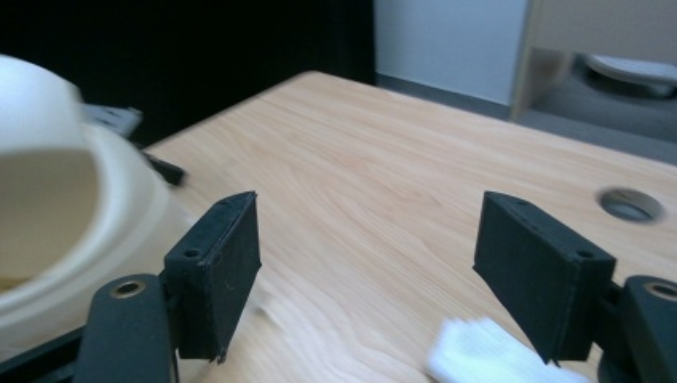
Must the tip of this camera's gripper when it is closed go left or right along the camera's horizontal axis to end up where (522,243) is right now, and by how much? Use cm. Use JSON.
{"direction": "right", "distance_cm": 3.4}

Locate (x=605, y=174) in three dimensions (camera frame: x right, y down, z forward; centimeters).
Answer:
(27.4, -1.7, 35.2)

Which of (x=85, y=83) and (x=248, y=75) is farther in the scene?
(x=248, y=75)

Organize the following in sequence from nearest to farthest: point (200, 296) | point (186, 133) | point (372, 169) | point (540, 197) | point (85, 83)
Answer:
1. point (200, 296)
2. point (540, 197)
3. point (372, 169)
4. point (186, 133)
5. point (85, 83)

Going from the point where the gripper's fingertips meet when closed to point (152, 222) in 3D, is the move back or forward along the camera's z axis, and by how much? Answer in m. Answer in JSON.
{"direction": "forward", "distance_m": 0.079}

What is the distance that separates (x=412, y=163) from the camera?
414 mm

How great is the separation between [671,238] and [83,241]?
1.362ft

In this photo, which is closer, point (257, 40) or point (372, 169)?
point (372, 169)

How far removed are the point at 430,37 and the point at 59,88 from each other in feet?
5.419

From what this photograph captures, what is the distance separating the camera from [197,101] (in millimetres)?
1433

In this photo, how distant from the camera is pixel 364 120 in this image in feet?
1.676

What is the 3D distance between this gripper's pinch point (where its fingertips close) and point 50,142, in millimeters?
156

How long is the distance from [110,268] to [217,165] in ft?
1.060

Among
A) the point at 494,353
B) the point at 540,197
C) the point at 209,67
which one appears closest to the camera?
the point at 494,353

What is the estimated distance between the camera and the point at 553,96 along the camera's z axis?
1.608 metres

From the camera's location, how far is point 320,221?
36.3cm

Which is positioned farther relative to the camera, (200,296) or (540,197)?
(540,197)

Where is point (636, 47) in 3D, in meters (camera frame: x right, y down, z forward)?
(0.953, -0.461, 1.102)

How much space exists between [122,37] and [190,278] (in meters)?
1.413

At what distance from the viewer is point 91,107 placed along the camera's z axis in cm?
33.0

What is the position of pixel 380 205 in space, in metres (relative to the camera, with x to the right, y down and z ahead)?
(0.045, 0.015, 0.368)

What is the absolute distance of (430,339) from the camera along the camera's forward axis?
25.2cm

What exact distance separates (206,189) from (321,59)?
1.407m

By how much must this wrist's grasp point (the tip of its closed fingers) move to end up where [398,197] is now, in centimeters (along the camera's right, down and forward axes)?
(5.6, 0.0, 26.2)

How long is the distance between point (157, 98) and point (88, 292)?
1.354 meters

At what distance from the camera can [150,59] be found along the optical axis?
1.257m

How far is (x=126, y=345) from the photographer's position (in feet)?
0.166
